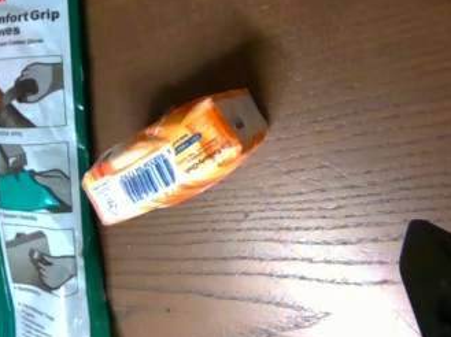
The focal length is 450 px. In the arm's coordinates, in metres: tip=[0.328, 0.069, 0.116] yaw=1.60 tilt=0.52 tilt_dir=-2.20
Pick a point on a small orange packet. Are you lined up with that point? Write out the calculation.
Small orange packet: at (180, 155)
Where the gripper would land: (278, 150)
Gap right in the picture ≈ -0.028 m
Gap up in the picture ≈ 0.006 m
Picture right, in the arm's axes = (cos(yaw), sin(yaw)) = (cos(1.60), sin(1.60)) = (-0.029, 1.000)
Picture up, in the arm's axes = (-sin(yaw), cos(yaw)) = (-1.000, -0.029)
Move = gap right × picture right + gap up × picture up = -0.028 × (-0.029, 1.000) + 0.006 × (-1.000, -0.029) = (-0.005, -0.028) m
Target = tip + move = (0.328, 0.069) + (-0.005, -0.028) = (0.323, 0.041) m
Distance to move = √((-0.005)² + (-0.028)²) = 0.028 m
Lined up (within 0.02 m)? 0.028 ≥ 0.02, so no
